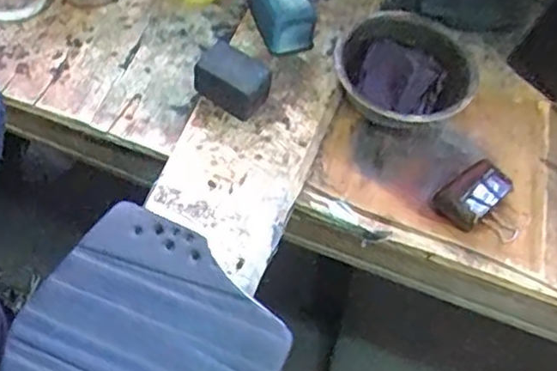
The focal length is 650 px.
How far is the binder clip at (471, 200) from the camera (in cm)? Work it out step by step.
Edges: (446, 220), (498, 168)
True size ≈ 7.0 cm
Size in the image = √((498 − 446)² + (220 − 168)²) = 74 px
Depth = focal length × true size / size in the image = 650 × 7.0 / 74 = 61.5 cm
